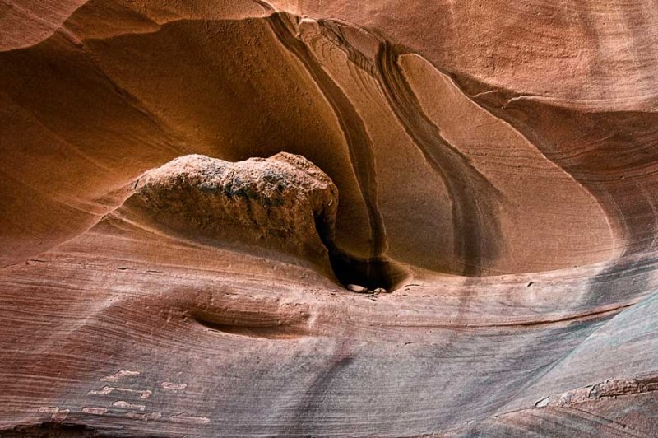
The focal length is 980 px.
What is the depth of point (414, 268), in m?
3.993
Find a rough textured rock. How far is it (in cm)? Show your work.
Pixel: (243, 203)
Edge pixels: (134, 190), (335, 215)
Size in the image = √((335 - 134)² + (215 - 190)²) = 203 px
Real size ≈ 80.0 cm
Distance = focal length · real size / size in the image = 980 · 80.0 / 203 = 386.2 cm
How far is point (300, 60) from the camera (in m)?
4.253
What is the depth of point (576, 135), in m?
4.023
